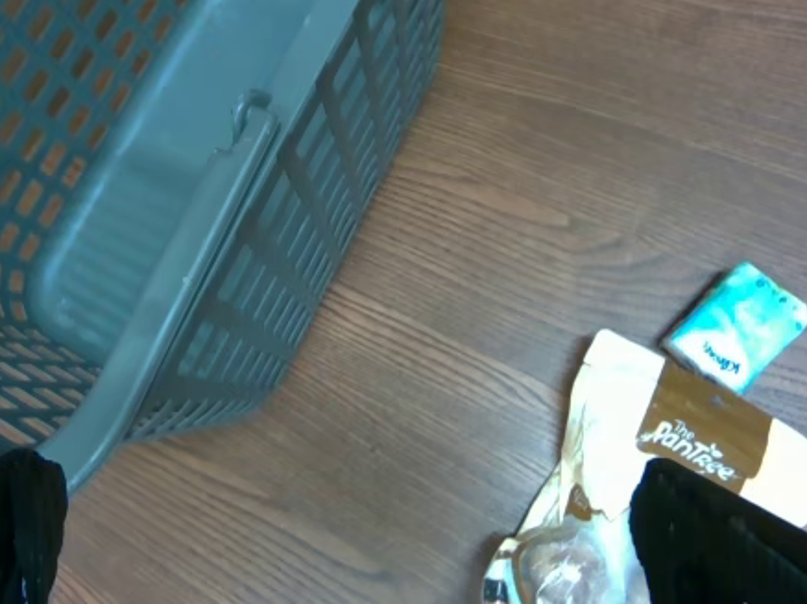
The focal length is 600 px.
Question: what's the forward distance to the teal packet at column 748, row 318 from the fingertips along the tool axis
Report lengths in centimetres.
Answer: 25.6 cm

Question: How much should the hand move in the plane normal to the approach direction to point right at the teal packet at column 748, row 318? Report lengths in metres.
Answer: 0.258 m to the right, 0.120 m down

